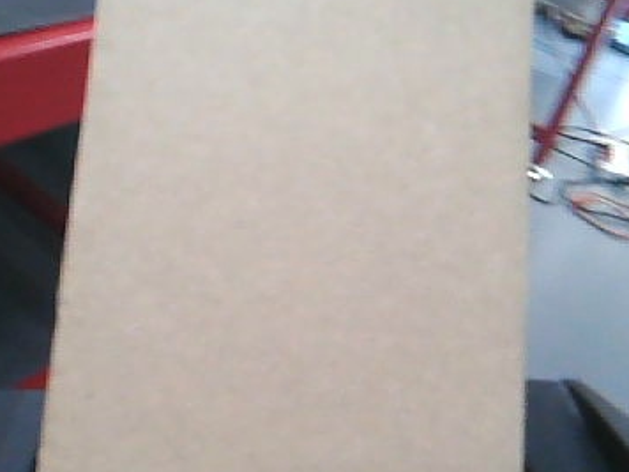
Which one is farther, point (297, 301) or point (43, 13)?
point (43, 13)

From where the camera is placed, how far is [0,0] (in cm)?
82.5

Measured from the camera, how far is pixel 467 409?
0.09 meters

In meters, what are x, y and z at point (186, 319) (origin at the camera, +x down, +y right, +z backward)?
(0.008, -0.013, -0.086)

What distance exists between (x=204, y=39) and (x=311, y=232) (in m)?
0.02

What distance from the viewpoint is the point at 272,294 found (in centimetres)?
8.6

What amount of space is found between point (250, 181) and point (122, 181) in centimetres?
1.3

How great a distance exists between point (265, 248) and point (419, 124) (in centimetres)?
2.0

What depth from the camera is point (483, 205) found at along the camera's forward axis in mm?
89

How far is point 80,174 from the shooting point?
8.7cm

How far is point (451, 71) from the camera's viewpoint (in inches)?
3.59

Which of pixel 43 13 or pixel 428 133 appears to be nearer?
pixel 428 133

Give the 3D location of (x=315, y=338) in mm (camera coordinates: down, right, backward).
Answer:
(10, 0, -86)

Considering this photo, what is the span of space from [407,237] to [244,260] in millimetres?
16

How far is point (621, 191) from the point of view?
227.2cm

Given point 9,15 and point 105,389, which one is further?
point 9,15

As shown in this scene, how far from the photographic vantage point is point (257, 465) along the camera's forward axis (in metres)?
0.08

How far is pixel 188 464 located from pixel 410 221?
32 mm

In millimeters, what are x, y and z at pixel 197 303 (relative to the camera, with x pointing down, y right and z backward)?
(7, -12, -86)

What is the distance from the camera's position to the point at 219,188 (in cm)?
8.8

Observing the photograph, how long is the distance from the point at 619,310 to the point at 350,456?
1892 mm
